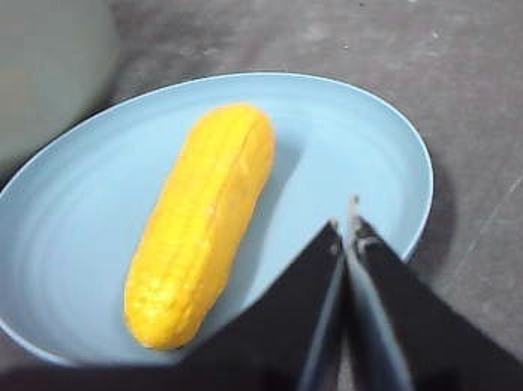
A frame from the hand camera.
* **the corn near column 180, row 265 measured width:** 0.038 meters
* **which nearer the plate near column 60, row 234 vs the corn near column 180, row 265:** the corn
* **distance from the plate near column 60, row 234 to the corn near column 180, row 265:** 0.094 meters
